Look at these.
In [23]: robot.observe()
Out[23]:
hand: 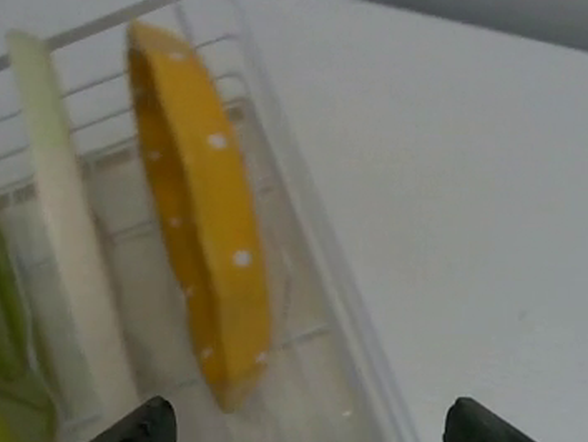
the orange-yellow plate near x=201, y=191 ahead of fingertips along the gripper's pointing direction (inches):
5
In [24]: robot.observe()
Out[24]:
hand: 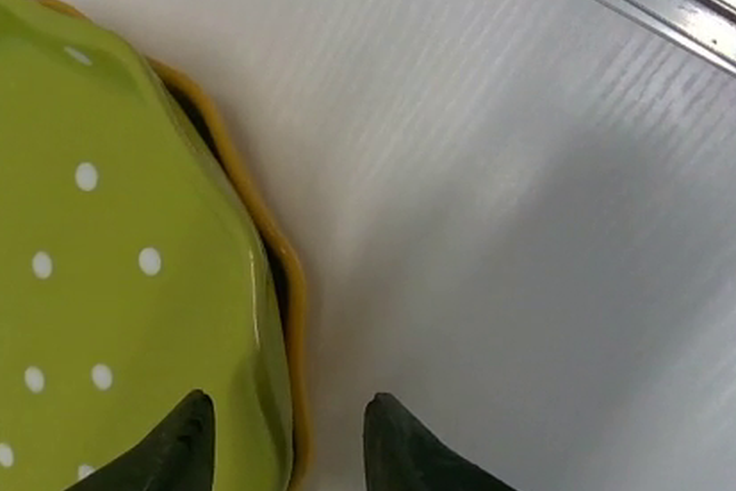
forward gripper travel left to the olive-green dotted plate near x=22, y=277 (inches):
2
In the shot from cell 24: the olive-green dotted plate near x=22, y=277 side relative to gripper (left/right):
left
